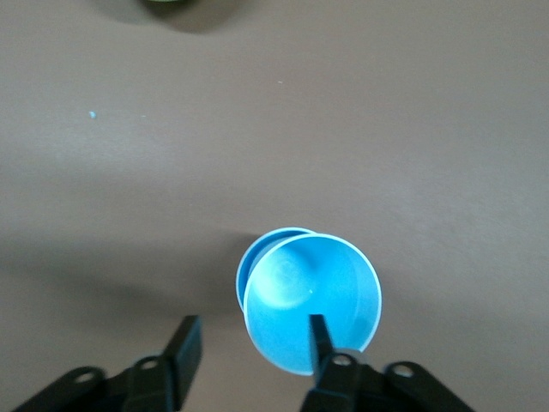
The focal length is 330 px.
**Question:** Looking at the image, how far left or right of the fingertips is the light-blue cup near [298, 272]? Roughly is fine. Tell me briefly.
**Answer:** I'd say 3cm to the right.

**Question:** What is the projected distance from the fingertips to the light-blue cup near [298, 272] along the approach direction? Roughly is fine. Tell me briefly.
**Answer:** Around 12cm to go.

